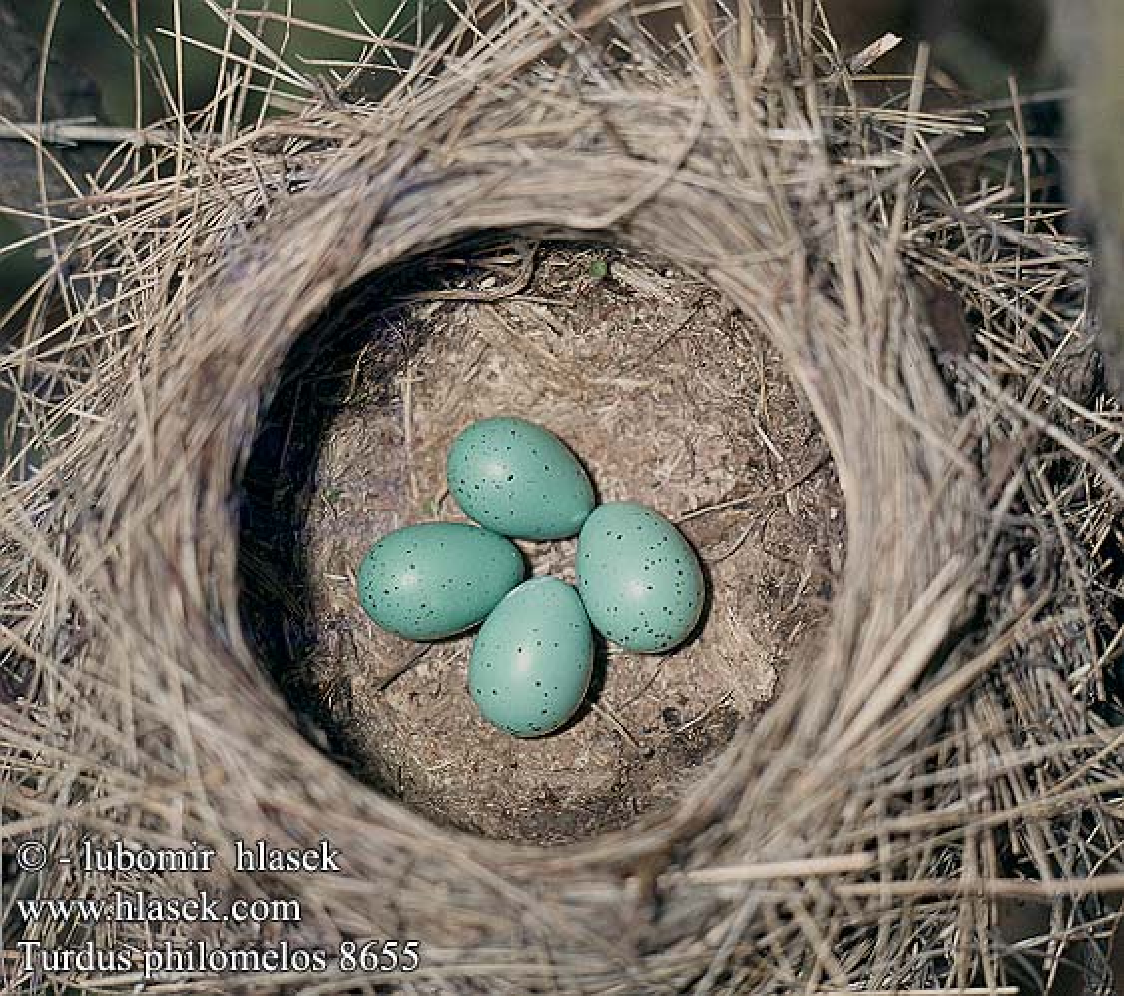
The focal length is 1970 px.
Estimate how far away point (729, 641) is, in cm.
31.9
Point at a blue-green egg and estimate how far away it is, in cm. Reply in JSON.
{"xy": [438, 577], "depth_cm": 30.4}
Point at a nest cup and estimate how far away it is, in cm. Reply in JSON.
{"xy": [635, 446], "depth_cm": 32.5}
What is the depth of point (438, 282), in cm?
30.9
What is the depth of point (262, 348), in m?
0.271
